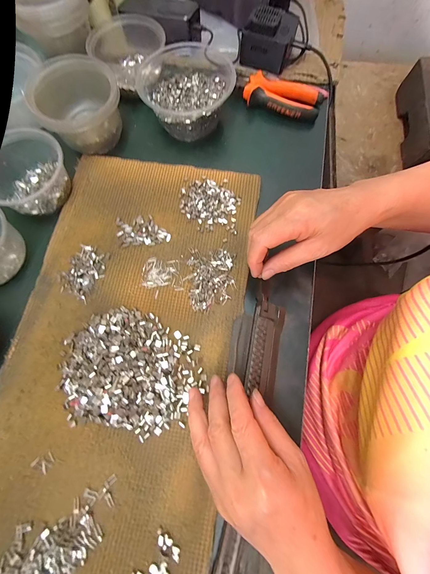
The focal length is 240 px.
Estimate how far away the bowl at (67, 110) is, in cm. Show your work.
Endpoints: (80, 54), (80, 153)
Actual size ≈ 14.2 cm
Size in pixels = 153 - 54 = 99 px
Distance from the camera = focal length · actual size / size in pixels = 240 · 14.2 / 99 = 34.4 cm
